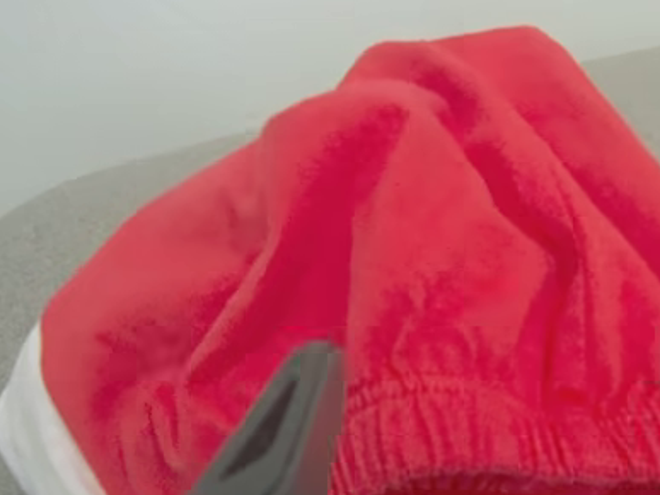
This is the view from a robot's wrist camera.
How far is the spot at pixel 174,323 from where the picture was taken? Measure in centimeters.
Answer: Around 18.2 centimetres
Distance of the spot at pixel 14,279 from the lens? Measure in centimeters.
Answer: Around 36.5 centimetres
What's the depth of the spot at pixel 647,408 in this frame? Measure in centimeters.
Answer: Around 13.8 centimetres
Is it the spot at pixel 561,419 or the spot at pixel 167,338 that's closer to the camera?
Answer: The spot at pixel 561,419
